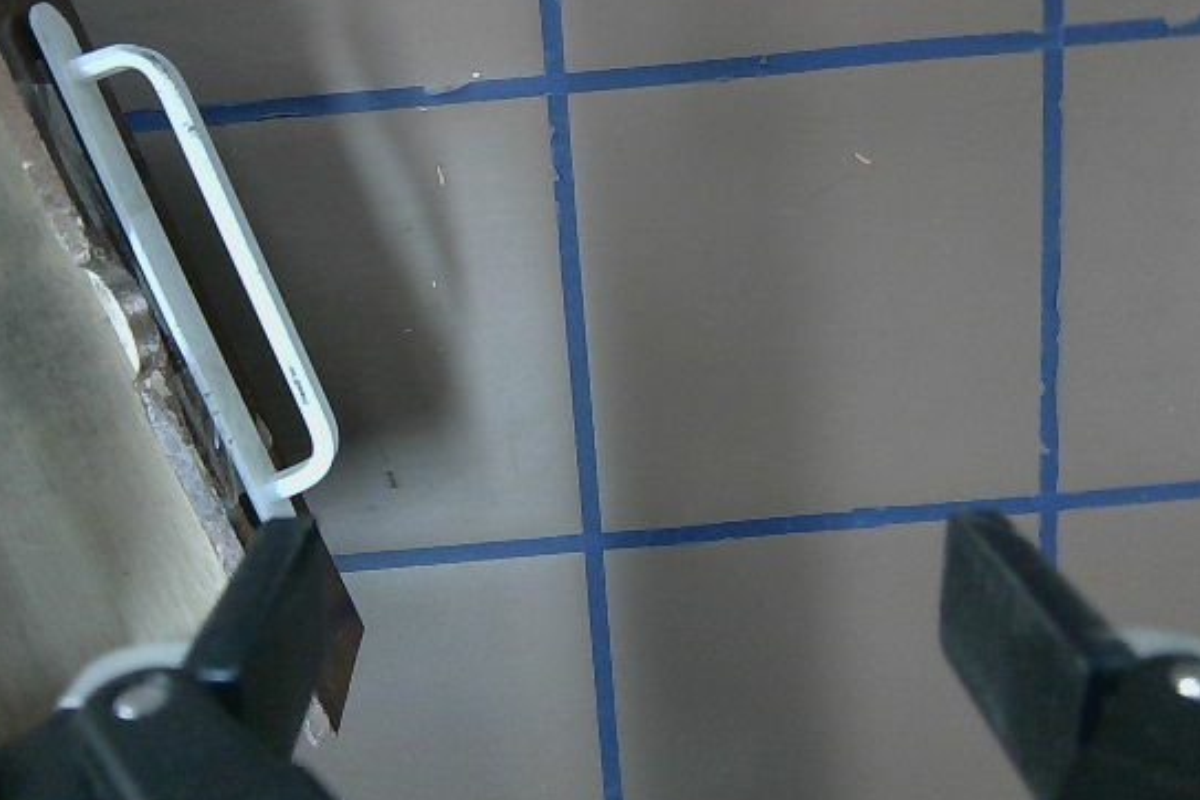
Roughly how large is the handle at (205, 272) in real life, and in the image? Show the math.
True span ≈ 16.4 cm
Edge pixels: (105, 49), (304, 490)
Apparent span = √((304 - 105)² + (490 - 49)²) = 484 px
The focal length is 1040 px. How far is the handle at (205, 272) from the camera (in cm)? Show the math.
Distance = focal length · true span / apparent span = 1040 · 16.4 / 484 = 35.2 cm
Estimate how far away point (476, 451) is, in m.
0.532
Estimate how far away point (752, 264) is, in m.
0.514
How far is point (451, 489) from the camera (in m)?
0.536
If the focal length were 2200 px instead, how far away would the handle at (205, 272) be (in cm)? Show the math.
Distance = focal length · true span / apparent span = 2200 · 16.4 / 484 = 74.5 cm
